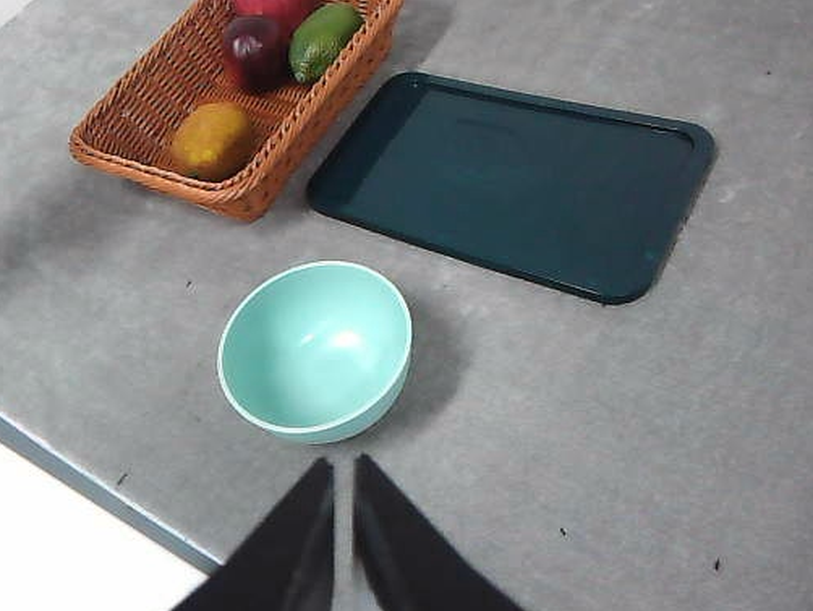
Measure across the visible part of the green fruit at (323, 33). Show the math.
Physical span ≈ 7.7 cm
Edge pixels: (292, 74), (348, 3)
Span in pixels = √((348 - 292)² + (74 - 3)²) = 90 px
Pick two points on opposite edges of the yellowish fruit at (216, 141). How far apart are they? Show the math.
Physical span ≈ 6.8 cm
Edge pixels: (172, 141), (255, 141)
Span in pixels = 255 - 172 = 83 px
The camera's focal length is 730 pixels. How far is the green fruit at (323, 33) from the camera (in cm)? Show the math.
Distance = focal length × physical span / span in pixels = 730 × 7.7 / 90 = 62.5 cm
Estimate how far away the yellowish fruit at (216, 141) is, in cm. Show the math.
Distance = focal length × physical span / span in pixels = 730 × 6.8 / 83 = 59.8 cm
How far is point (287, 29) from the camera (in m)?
0.639
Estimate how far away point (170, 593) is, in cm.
42.5
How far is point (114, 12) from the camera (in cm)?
83.2
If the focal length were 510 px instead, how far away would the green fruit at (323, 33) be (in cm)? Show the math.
Distance = focal length × physical span / span in pixels = 510 × 7.7 / 90 = 43.6 cm
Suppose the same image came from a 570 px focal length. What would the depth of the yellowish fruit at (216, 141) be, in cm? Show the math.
Distance = focal length × physical span / span in pixels = 570 × 6.8 / 83 = 46.7 cm
